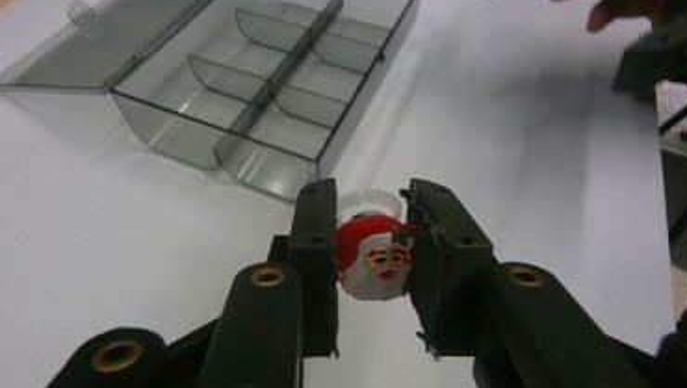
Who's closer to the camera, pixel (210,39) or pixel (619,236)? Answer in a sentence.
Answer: Of the two, pixel (210,39) and pixel (619,236), the one nearest the camera is pixel (619,236).
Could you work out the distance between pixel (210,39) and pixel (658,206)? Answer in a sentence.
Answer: The distance of pixel (210,39) from pixel (658,206) is about 0.300 m.
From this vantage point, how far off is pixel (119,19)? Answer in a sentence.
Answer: The image puts pixel (119,19) at a depth of 0.321 m.
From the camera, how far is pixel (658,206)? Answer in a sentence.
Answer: Seen from the camera, pixel (658,206) lies at a depth of 0.235 m.
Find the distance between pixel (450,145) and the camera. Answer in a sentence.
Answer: The distance from the camera to pixel (450,145) is 0.256 m.
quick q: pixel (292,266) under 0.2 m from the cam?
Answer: yes
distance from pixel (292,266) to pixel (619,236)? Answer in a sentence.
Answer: The straight-line distance between pixel (292,266) and pixel (619,236) is 0.220 m.
